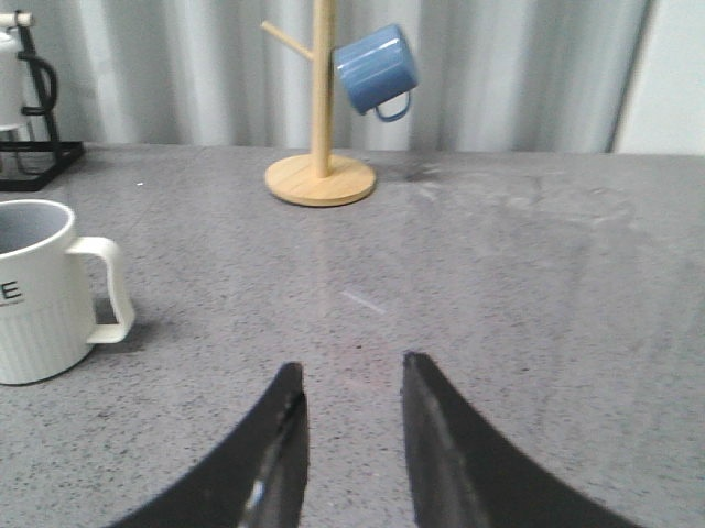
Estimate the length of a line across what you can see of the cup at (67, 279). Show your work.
Actual size ≈ 10.7 cm
Opposite edges: (67, 206), (67, 370)
Apparent size = 370 - 206 = 164 px
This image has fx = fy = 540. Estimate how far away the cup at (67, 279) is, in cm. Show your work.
Distance = focal length · actual size / apparent size = 540 · 10.7 / 164 = 35.2 cm
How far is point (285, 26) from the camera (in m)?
0.655
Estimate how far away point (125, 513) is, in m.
0.273
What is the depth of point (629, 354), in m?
0.381
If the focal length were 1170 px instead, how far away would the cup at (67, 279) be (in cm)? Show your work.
Distance = focal length · actual size / apparent size = 1170 · 10.7 / 164 = 76.3 cm
